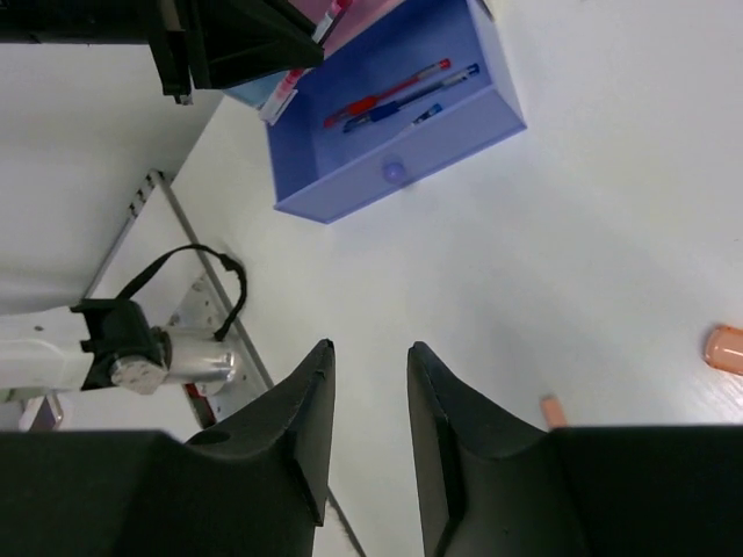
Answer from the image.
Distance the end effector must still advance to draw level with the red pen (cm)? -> 35.7
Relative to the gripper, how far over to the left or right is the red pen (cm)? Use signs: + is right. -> -0.9
